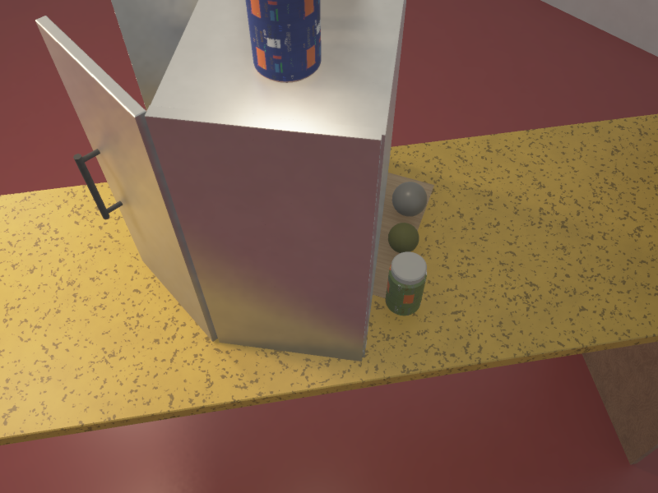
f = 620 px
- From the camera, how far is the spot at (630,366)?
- From the viewpoint of this photo, the spot at (630,366) is 1738 mm away.
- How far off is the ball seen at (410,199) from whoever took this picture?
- The camera sees the ball seen at (410,199) at a depth of 1159 mm.
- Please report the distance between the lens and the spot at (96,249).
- The distance between the lens and the spot at (96,249) is 1170 mm.
